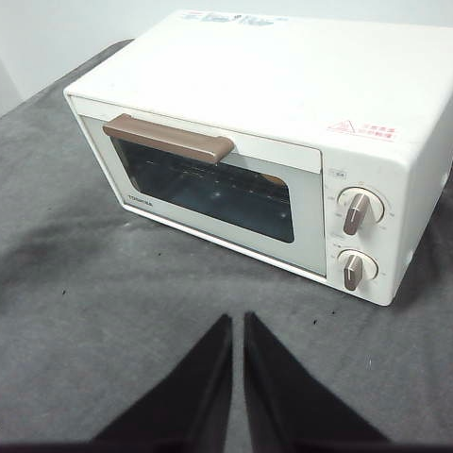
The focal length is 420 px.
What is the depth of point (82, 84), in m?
0.45
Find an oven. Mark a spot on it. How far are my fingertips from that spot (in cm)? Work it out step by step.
Where the fingertips would meet: at (239, 327), depth ~ 12.3 cm
Oven: at (285, 124), depth ~ 33.5 cm
Forward = object depth - fingertip depth = 33.5 - 12.3 = 21.2 cm
Right of the fingertips ~ 3.8 cm
Down from the fingertips ~ -10.9 cm
Straight-line distance = sqrt(forward**2 + right**2 + down**2) = sqrt(21.2**2 + 3.8**2 + (-10.9)**2) = 24.1 cm
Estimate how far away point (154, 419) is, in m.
0.07
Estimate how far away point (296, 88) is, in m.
0.37
